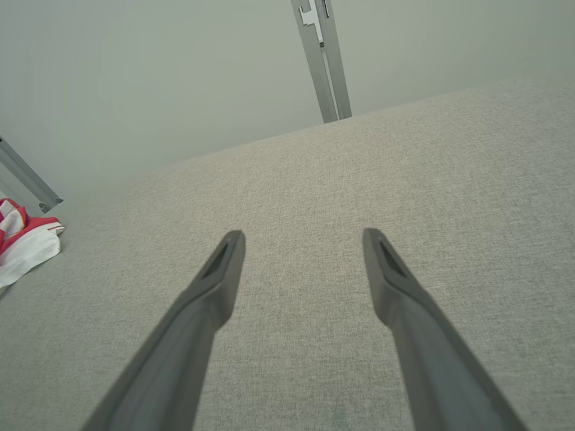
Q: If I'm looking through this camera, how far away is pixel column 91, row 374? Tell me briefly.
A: That's 248 mm.
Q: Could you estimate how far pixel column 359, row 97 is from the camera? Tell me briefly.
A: Approximately 729 mm.
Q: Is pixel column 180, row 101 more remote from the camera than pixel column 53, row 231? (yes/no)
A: yes
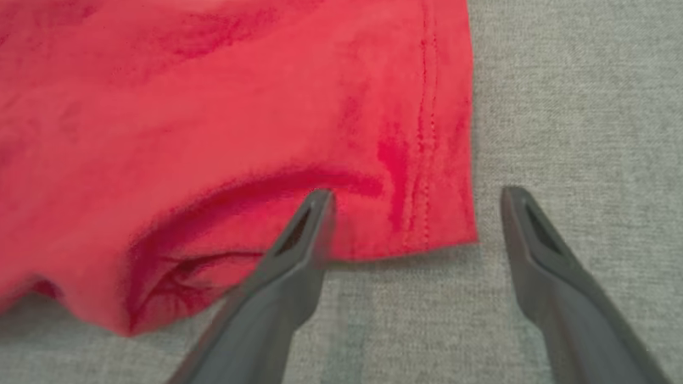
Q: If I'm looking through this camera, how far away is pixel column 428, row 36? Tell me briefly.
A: That's 142 mm.
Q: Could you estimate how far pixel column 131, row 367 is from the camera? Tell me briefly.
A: Approximately 136 mm.
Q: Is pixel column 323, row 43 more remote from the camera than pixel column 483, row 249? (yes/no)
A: yes
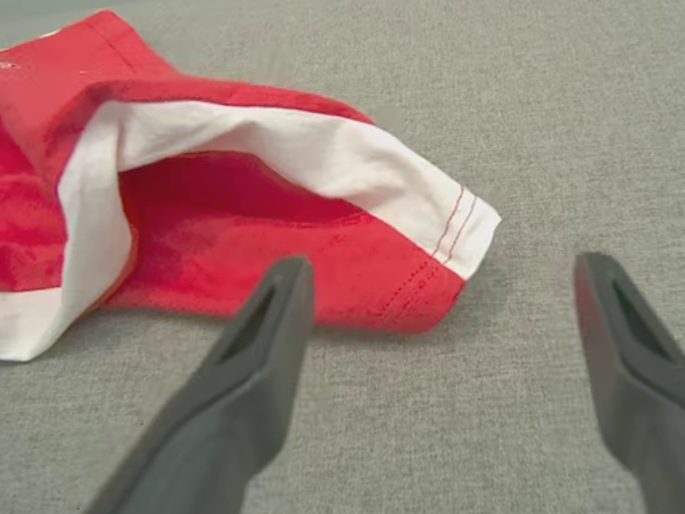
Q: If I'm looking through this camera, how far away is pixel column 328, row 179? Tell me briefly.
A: That's 237 mm.
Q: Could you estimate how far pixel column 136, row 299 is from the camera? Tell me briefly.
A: Approximately 260 mm.
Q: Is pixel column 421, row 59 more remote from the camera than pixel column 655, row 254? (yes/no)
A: yes
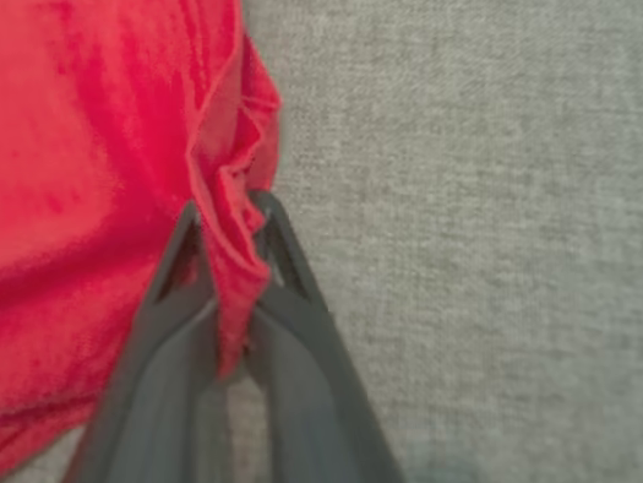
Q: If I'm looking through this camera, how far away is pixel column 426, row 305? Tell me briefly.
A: That's 101 mm.
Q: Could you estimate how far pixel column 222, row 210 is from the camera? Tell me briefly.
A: Approximately 91 mm.
